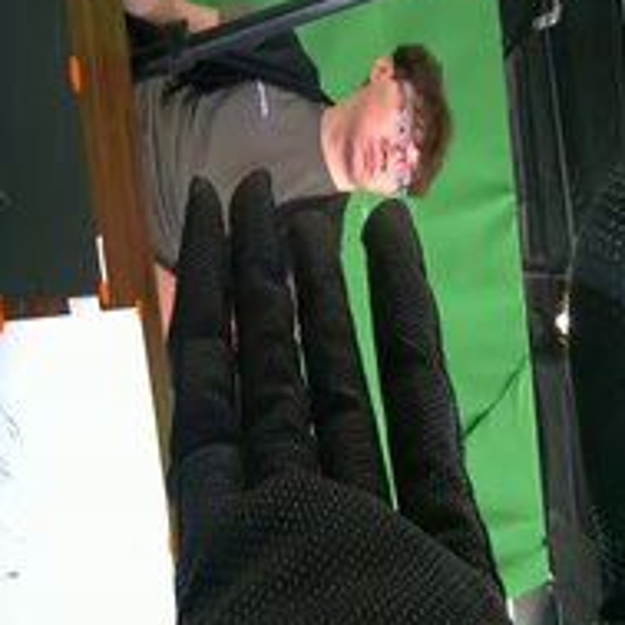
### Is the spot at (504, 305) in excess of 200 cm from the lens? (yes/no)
No.

